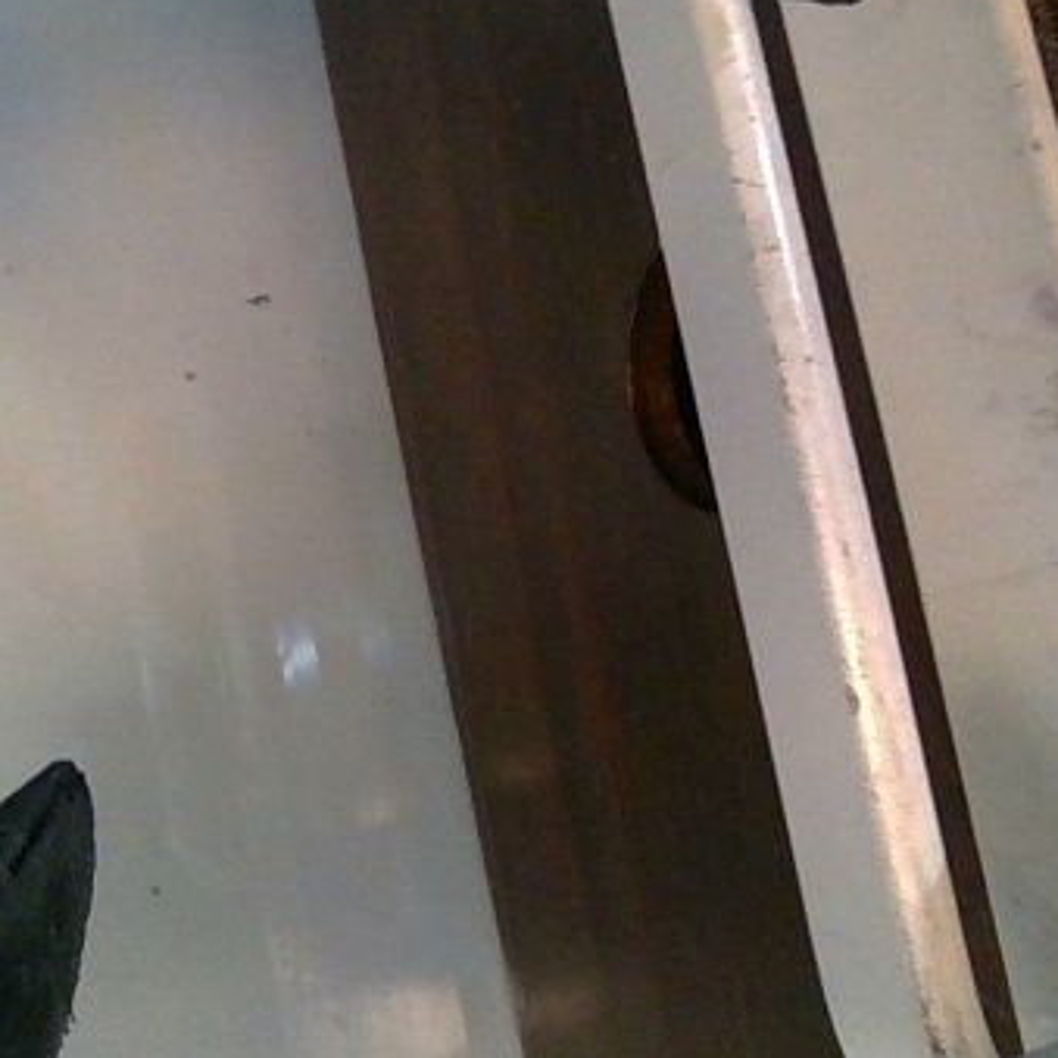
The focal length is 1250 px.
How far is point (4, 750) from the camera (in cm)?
23.1
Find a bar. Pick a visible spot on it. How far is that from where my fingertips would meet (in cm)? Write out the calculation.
Where the fingertips would meet: at (594, 805), depth ~ 10.0 cm
Bar: at (809, 607), depth ~ 11.1 cm
Ahead = object depth - fingertip depth = 11.1 - 10.0 = 1.1 cm
Right of the fingertips ~ 2.0 cm
Down from the fingertips ~ -1.5 cm
Straight-line distance = sqrt(ahead**2 + right**2 + down**2) = sqrt(1.1**2 + 2.0**2 + (-1.5)**2) = 2.7 cm
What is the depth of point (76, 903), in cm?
9.7
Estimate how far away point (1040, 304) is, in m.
0.119
